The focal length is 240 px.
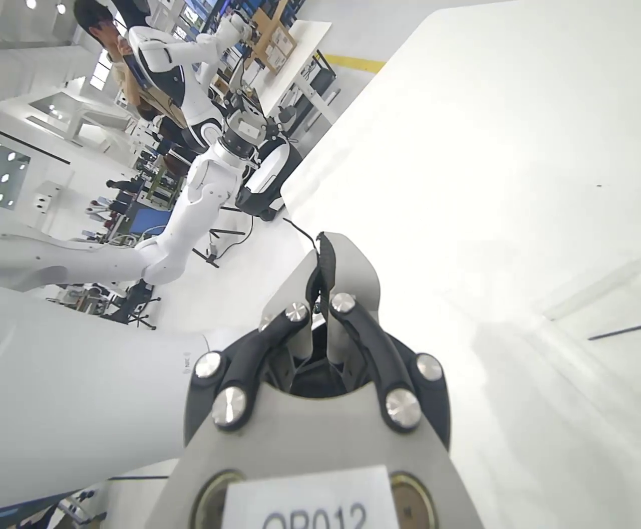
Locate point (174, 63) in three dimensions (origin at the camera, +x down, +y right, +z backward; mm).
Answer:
(-1047, -845, -1239)

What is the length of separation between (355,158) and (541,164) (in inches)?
13.15

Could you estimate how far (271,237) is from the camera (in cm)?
200.8

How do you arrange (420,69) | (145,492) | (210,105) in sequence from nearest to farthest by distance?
(420,69) < (210,105) < (145,492)

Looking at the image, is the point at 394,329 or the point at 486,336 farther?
the point at 394,329

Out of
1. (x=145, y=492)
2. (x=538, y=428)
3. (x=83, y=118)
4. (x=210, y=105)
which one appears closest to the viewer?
(x=538, y=428)

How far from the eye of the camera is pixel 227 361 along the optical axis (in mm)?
72

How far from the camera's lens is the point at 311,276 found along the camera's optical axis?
0.107 m

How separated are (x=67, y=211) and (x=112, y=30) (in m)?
3.883

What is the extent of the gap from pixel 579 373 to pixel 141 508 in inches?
128.82

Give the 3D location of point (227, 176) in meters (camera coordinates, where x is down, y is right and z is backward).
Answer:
(-0.170, -0.219, -0.502)

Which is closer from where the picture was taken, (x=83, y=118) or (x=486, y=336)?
(x=486, y=336)

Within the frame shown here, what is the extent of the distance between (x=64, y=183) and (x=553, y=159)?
19.340ft

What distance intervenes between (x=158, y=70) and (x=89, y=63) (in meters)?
4.726

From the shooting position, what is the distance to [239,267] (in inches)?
88.01

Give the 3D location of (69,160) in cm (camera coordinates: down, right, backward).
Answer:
(-155.9, -437.9, -376.9)

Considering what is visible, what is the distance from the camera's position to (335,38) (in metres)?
2.569

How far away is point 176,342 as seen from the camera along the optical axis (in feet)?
1.369

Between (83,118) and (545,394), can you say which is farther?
(83,118)

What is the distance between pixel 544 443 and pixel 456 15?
2.408 ft

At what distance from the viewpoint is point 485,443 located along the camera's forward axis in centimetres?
21.9

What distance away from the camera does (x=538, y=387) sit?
21.2 centimetres

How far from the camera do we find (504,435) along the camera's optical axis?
21.4cm
